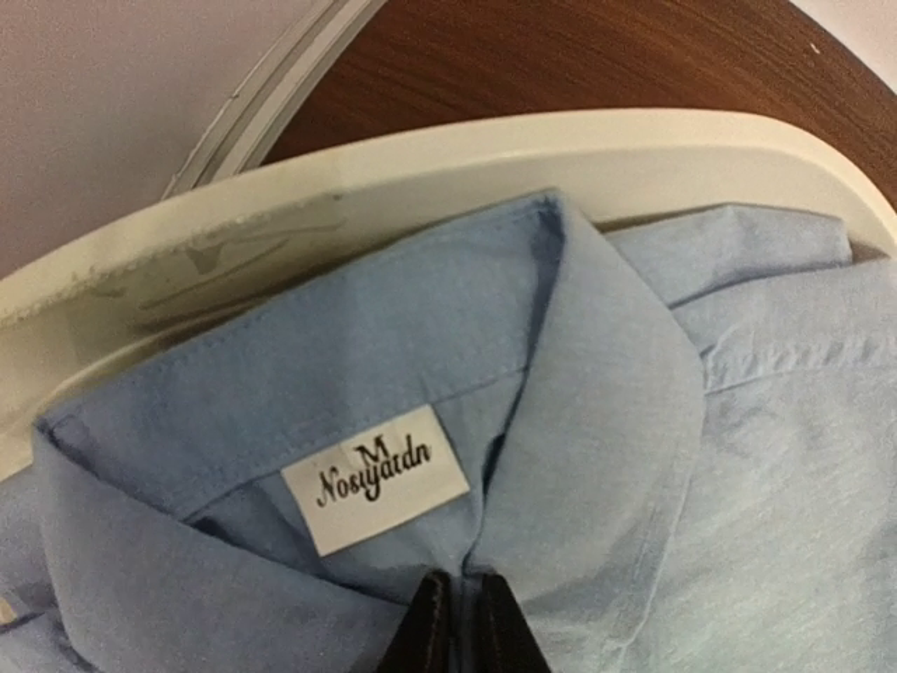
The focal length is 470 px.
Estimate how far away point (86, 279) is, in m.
0.064
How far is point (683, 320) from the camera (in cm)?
9.7
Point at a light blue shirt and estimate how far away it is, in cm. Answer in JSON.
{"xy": [631, 421], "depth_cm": 8.8}
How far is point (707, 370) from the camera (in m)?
0.098
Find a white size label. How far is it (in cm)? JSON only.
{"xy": [374, 477], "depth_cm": 8.4}
